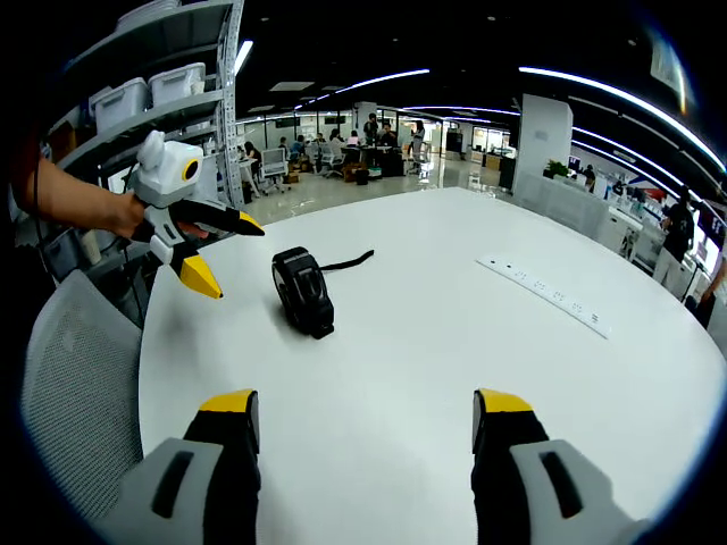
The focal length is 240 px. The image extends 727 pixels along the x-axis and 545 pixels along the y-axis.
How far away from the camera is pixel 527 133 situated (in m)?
3.557

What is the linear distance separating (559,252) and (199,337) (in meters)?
0.763

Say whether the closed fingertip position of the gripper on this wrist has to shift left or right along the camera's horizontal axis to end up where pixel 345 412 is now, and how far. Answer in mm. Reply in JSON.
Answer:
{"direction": "left", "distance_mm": 23}

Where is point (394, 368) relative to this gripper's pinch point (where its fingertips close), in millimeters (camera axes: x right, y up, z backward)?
(24, -29, -109)

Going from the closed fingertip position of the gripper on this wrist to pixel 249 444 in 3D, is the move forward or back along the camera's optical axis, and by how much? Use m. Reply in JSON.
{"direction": "back", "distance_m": 0.057}

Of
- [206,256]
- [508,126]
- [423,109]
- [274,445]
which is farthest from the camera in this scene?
[423,109]

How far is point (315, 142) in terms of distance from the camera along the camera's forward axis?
4.974m

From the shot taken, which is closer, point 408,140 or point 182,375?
point 182,375

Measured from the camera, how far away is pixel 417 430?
0.576 ft

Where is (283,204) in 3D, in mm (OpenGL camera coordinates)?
(-1264, 1137, -3345)

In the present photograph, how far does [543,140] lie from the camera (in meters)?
3.327

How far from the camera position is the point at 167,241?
0.169m

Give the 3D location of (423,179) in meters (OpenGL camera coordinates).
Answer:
(1.174, 2.115, -4.659)

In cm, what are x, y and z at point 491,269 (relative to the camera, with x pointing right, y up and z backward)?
(22.4, 1.9, -39.5)

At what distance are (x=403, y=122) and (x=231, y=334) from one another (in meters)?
6.650

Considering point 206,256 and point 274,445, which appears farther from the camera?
point 206,256

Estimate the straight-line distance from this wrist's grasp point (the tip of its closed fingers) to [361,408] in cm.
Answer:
9.0

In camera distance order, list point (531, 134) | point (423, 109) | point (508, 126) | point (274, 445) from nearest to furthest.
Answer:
1. point (274, 445)
2. point (531, 134)
3. point (508, 126)
4. point (423, 109)

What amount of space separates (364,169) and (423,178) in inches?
53.17

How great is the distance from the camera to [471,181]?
4.636 meters

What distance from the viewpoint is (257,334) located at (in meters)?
0.270

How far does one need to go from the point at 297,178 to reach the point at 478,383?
5011mm

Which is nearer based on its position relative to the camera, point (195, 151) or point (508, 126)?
point (195, 151)

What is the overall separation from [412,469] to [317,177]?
18.009 feet

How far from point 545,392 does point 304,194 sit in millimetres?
4100

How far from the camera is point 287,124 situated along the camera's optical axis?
5.056 m

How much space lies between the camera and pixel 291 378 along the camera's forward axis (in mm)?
221
